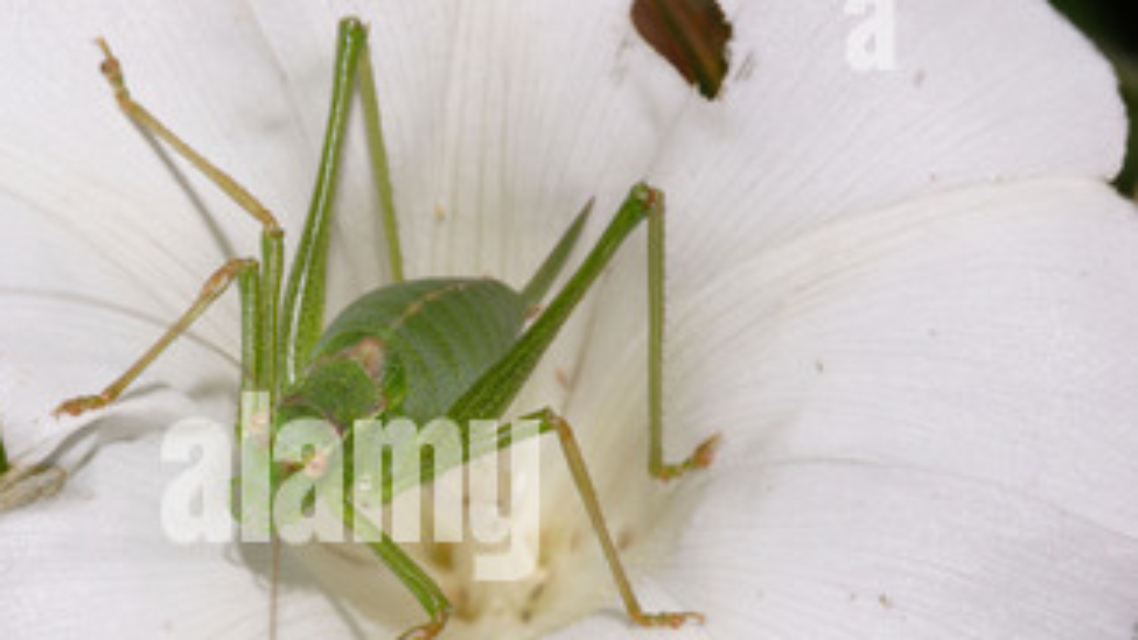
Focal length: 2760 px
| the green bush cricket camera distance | 121 millimeters. |
